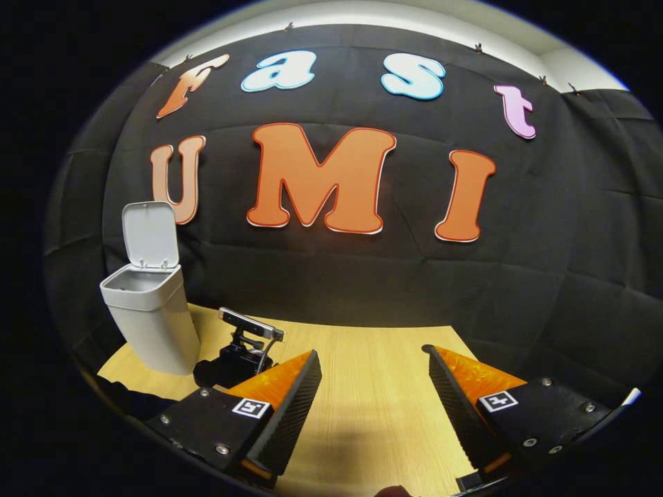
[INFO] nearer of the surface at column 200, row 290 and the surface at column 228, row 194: surface at column 228, row 194
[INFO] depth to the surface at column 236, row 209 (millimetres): 612
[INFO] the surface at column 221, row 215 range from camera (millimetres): 622
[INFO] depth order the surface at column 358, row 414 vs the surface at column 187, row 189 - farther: surface at column 187, row 189
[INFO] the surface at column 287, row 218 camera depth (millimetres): 606
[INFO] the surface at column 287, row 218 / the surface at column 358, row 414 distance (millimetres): 596
